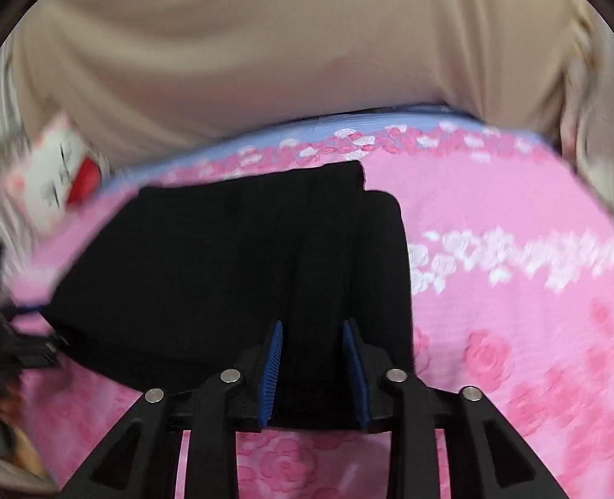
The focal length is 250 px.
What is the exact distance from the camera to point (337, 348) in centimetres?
11.0

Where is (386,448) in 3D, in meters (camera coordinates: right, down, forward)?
(0.036, 0.089, 0.085)

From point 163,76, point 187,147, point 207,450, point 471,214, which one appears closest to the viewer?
point 207,450

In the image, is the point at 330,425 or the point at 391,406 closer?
the point at 391,406

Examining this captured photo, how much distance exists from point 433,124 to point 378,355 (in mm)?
421

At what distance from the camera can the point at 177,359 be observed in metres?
0.12

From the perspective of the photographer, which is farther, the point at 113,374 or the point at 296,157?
the point at 296,157

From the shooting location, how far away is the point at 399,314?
0.12 m

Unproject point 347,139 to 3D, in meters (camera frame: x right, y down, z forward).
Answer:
(0.061, -0.168, 0.362)

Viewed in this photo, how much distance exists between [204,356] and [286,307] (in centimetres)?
5.4

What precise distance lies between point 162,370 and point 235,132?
52.5 cm

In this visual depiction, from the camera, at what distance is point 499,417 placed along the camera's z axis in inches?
1.77

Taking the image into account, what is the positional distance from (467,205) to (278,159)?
263 mm

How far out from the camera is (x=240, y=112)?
45.0 centimetres

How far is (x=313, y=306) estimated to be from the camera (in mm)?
125

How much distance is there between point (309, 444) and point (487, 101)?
541 mm

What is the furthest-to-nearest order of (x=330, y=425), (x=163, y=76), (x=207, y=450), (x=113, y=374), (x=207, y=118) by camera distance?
(x=207, y=118), (x=163, y=76), (x=113, y=374), (x=330, y=425), (x=207, y=450)

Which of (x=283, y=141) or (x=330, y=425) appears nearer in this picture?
(x=330, y=425)

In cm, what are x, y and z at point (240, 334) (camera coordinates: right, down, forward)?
(-3.6, 4.5, 12.7)

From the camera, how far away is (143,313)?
0.488 ft

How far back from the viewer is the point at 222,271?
15.8cm

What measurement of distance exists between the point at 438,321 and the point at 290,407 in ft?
0.30

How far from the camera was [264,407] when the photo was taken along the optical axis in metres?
0.07
